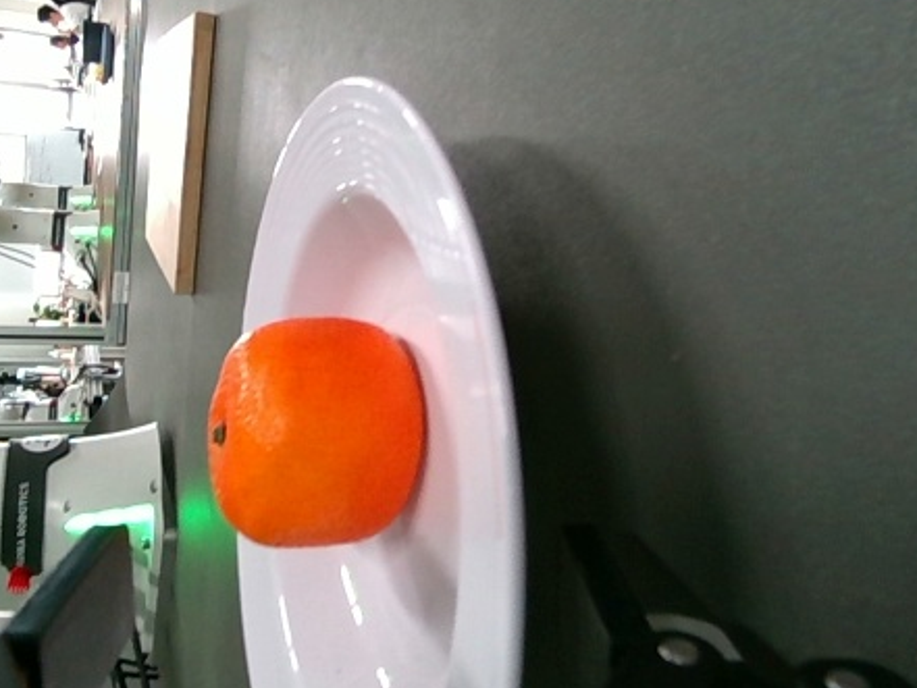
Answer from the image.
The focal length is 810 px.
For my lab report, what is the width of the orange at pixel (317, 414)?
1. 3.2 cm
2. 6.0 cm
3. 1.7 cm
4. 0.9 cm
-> 2.
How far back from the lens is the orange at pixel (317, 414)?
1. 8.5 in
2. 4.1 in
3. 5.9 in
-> 1.
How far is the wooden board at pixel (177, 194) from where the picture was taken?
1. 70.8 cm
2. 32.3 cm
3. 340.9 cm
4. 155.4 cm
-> 1.
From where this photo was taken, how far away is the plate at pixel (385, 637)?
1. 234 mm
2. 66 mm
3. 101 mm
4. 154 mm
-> 1.
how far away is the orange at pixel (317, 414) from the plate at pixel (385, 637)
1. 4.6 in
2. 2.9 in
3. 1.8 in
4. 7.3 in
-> 2.
